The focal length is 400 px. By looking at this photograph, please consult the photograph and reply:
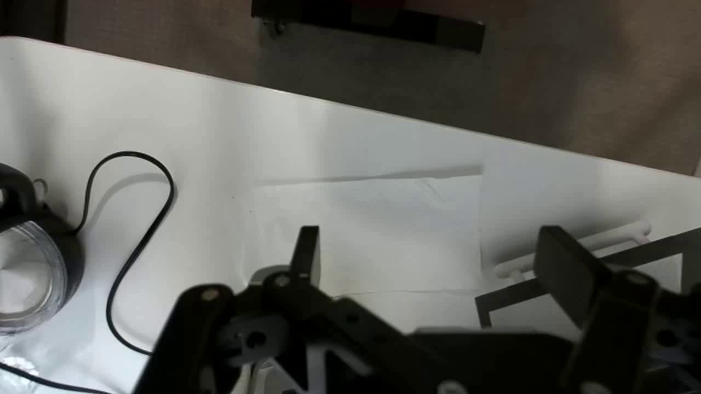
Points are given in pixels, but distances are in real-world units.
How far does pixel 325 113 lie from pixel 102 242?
0.971ft

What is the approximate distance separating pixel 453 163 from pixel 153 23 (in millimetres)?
916

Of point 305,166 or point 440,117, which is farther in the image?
point 440,117

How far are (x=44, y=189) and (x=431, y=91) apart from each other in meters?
0.886

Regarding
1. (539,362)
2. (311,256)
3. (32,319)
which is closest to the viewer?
(539,362)

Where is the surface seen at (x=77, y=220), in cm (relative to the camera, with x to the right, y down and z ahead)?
(-31.2, 2.5, 45.4)

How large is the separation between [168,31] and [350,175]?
817mm

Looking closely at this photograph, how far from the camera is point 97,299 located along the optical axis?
0.474m

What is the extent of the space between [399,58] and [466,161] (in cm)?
65.4

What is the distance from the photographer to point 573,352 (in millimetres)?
81

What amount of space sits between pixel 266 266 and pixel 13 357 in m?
0.327

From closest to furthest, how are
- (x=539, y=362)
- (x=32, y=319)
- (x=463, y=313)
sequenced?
(x=539, y=362)
(x=32, y=319)
(x=463, y=313)

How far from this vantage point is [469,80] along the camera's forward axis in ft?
3.529

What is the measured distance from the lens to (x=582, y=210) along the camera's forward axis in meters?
0.509

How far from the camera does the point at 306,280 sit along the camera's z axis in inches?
4.74

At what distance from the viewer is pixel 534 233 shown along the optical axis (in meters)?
0.514

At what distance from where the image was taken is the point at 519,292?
0.481m

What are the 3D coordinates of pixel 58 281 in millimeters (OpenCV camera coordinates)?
(-315, 88, 429)

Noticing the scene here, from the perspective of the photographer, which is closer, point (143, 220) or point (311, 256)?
point (311, 256)

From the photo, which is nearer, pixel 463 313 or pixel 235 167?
pixel 235 167

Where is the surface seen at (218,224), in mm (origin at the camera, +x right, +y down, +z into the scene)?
(-158, 29, 469)

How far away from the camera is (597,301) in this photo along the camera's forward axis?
0.105 meters

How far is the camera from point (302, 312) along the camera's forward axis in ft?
0.325
